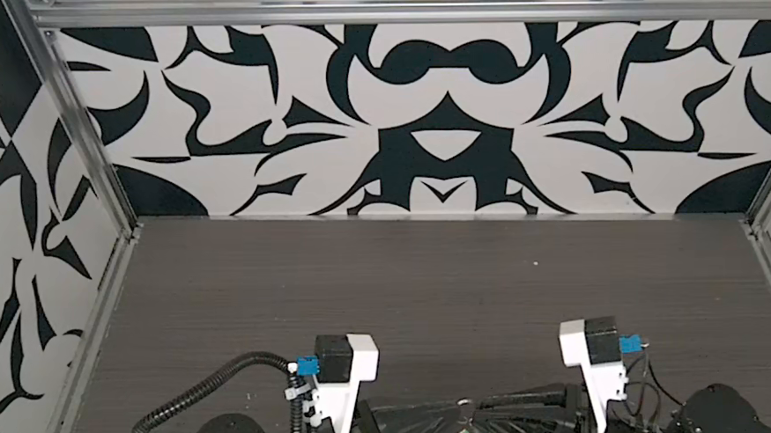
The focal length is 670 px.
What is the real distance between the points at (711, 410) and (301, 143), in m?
0.835
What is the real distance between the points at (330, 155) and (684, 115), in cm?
60.3
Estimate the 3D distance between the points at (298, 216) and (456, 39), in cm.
45.2
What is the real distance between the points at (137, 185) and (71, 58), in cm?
25.6
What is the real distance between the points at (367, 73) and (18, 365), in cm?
67.6
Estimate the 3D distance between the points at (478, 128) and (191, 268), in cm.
56.6
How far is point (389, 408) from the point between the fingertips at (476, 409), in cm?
8.0
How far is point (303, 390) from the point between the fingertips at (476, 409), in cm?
16.2
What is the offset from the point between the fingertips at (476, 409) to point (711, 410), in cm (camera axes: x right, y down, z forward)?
16.8, -1.7, -9.7
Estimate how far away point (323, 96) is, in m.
1.084
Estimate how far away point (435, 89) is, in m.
1.066
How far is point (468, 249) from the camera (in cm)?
124.8
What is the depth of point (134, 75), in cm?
104.1
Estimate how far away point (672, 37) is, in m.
1.011
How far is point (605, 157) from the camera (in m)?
1.177
